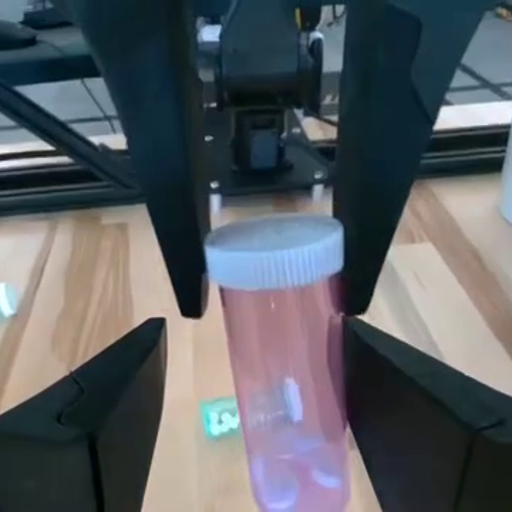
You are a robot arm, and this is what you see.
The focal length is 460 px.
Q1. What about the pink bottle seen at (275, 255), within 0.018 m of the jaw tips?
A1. No.

